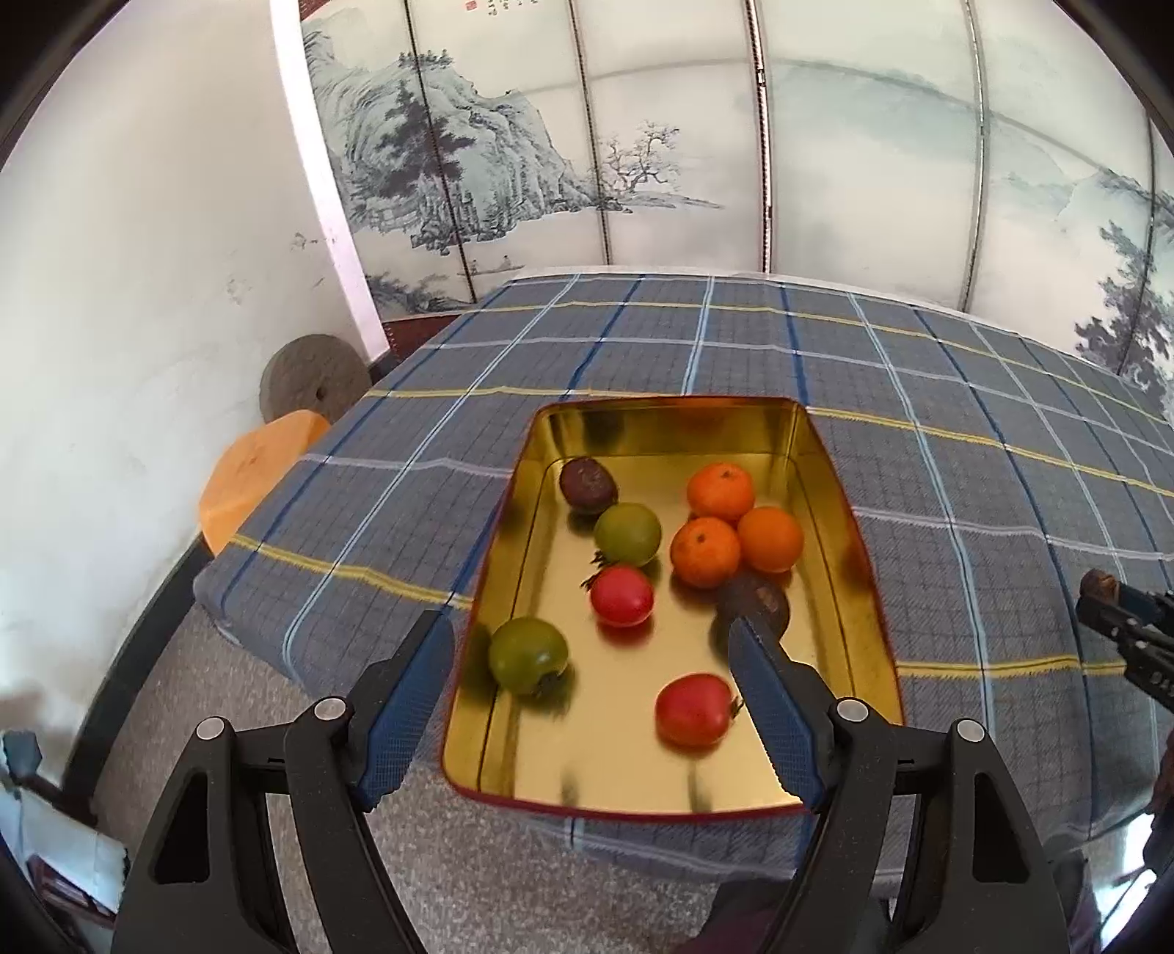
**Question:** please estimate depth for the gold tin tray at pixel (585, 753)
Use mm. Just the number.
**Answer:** 180

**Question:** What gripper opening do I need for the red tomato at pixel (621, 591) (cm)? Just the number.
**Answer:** 3.0

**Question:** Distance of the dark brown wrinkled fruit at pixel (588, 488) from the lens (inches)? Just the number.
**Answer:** 10.6

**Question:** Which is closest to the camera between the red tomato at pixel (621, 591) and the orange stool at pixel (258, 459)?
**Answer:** red tomato

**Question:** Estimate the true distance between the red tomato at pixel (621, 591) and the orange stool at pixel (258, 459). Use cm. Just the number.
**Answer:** 85.2

